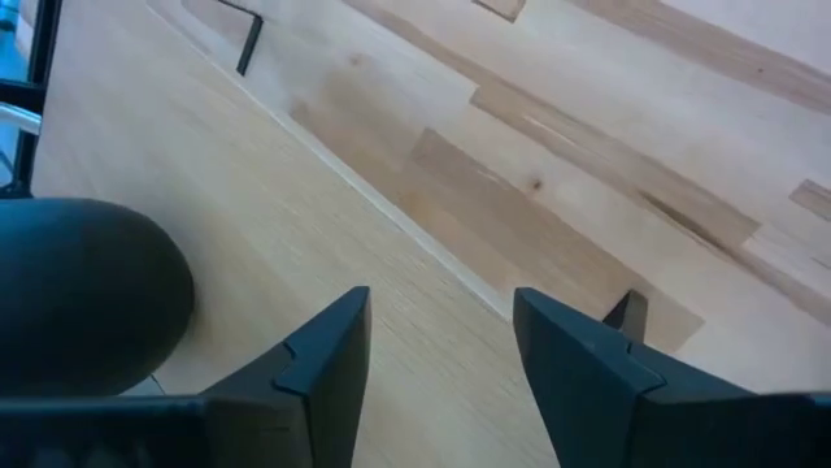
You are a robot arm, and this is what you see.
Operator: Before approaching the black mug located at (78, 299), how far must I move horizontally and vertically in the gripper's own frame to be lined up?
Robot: 15.0 centimetres to the left and 3.1 centimetres down.
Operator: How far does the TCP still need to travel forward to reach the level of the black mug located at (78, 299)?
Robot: 5.7 centimetres.
